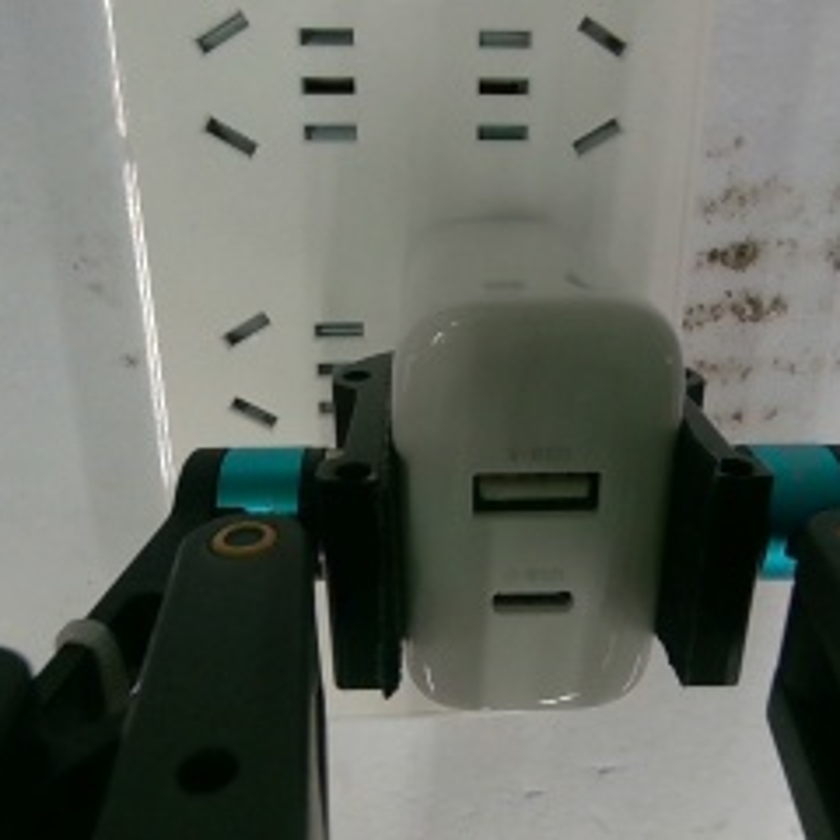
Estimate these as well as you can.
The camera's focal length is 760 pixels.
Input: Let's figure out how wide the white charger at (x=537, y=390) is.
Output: Approx. 0.032 m
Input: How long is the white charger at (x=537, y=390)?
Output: Approx. 0.070 m
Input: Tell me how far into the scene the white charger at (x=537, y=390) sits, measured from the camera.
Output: Approx. 0.084 m
